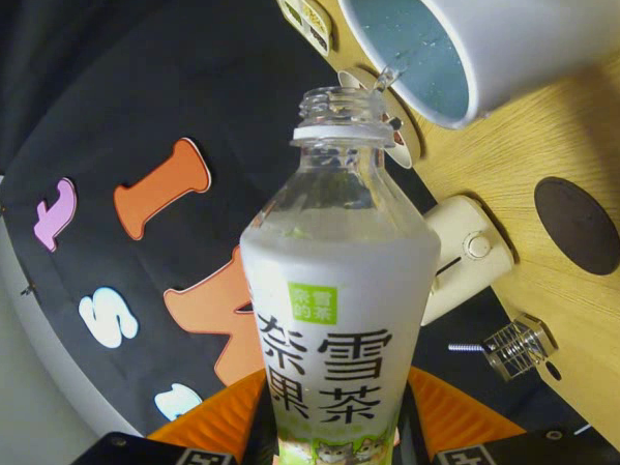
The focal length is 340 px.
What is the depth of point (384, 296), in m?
0.081
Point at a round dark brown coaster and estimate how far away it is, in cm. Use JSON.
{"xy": [573, 218], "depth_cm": 24.4}
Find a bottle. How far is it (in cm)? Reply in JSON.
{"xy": [340, 241], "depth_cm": 7.8}
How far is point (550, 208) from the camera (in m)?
0.271
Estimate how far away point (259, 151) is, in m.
0.692
